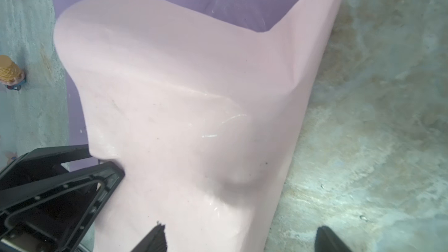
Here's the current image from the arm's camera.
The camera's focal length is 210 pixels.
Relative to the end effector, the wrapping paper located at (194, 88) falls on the left.
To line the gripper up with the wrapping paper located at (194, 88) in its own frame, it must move six centimetres up.
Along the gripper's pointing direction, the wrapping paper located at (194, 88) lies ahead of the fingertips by three centimetres.
